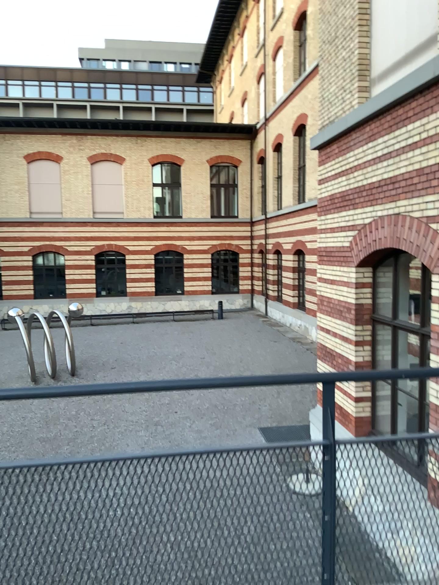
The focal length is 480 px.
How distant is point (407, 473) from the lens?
5.06 ft

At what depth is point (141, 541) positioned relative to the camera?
144 centimetres

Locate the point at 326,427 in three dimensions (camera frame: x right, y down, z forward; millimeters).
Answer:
(334, 435, 1492)

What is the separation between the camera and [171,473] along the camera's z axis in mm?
1438

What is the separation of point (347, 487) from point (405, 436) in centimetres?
24

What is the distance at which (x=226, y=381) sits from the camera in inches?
52.2

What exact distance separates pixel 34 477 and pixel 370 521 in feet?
3.42

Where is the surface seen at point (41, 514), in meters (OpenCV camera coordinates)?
(-0.51, 0.65, 1.39)

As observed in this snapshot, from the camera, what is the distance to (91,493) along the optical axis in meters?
1.40

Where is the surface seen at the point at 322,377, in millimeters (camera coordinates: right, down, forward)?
(314, 275, 1465)

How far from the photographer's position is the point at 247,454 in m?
1.47

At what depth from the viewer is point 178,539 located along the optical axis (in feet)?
4.77

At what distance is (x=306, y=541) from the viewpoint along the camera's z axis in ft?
4.99

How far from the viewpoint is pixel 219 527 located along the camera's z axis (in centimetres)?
147
